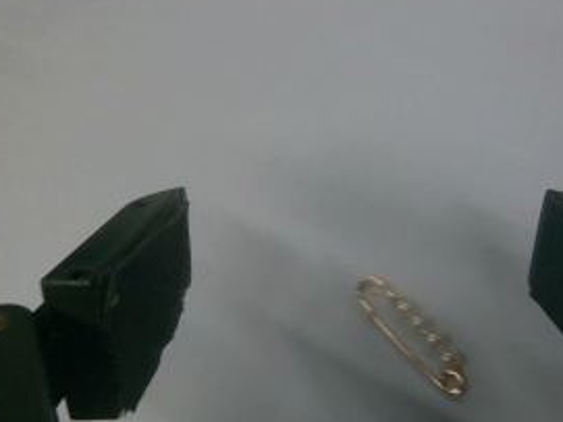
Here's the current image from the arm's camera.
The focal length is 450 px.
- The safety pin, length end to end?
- Roughly 3.9 cm at its longest.
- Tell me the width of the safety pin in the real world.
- I'd put it at 1.2 cm.
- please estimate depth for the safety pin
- Close to 12.5 cm.
